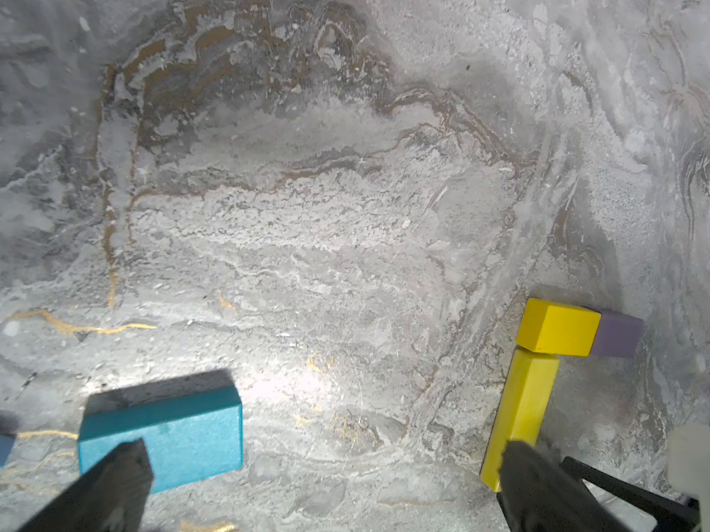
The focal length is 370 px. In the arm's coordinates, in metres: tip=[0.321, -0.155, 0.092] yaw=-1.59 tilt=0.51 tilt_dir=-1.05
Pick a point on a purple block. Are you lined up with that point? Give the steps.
Purple block: at (620, 330)
Going straight down, the gripper lands at: (245, 338)
Gap right in the image ≈ 0.268 m
Gap up in the image ≈ -0.039 m, after correcting for the viewing angle (in raw pixels, the point is above the landing spot)
Image right, in the arm's axes = (cos(yaw), sin(yaw)) = (cos(-1.59), sin(-1.59)) = (-0.019, -1.000)
Image up, in the arm's axes = (-sin(yaw), cos(yaw)) = (1.000, -0.019)
Move = gap right × image right + gap up × image up = 0.268 × (-0.019, -1.000) + (-0.039) × (1.000, -0.019) = (-0.044, -0.267) m
New position = tip + move = (0.321, -0.155) + (-0.044, -0.267) = (0.277, -0.422) m
Length of the move = √((-0.044)² + (-0.267)²) = 0.271 m
Lined up (within 0.02 m)? 0.271 ≥ 0.02, so no
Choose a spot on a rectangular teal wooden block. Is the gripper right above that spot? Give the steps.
Rectangular teal wooden block: at (189, 430)
Going straight down, the gripper lands at: (245, 338)
Gap right in the image ≈ -0.027 m
Gap up in the image ≈ -0.026 m
Image right, in the arm's axes = (cos(yaw), sin(yaw)) = (cos(-1.59), sin(-1.59)) = (-0.019, -1.000)
Image up, in the arm's axes = (-sin(yaw), cos(yaw)) = (1.000, -0.019)
Move = gap right × image right + gap up × image up = -0.027 × (-0.019, -1.000) + (-0.026) × (1.000, -0.019) = (-0.025, 0.027) m
New position = tip + move = (0.321, -0.155) + (-0.025, 0.027) = (0.296, -0.128) m
Length of the move = √((-0.025)² + 0.027²) = 0.037 m
Lined up (within 0.02 m)? 0.037 ≥ 0.02, so no
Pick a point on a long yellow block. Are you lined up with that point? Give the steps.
Long yellow block: at (557, 330)
Going straight down, the gripper lands at: (245, 338)
Gap right in the image ≈ 0.196 m
Gap up in the image ≈ -0.025 m, after correcting for the viewing angle (in raw pixels, the point is above the landing spot)
Image right, in the arm's axes = (cos(yaw), sin(yaw)) = (cos(-1.59), sin(-1.59)) = (-0.019, -1.000)
Image up, in the arm's axes = (-sin(yaw), cos(yaw)) = (1.000, -0.019)
Move = gap right × image right + gap up × image up = 0.196 × (-0.019, -1.000) + (-0.025) × (1.000, -0.019) = (-0.029, -0.196) m
New position = tip + move = (0.321, -0.155) + (-0.029, -0.196) = (0.292, -0.351) m
Length of the move = √((-0.029)² + (-0.196)²) = 0.198 m
Lined up (within 0.02 m)? 0.198 ≥ 0.02, so no
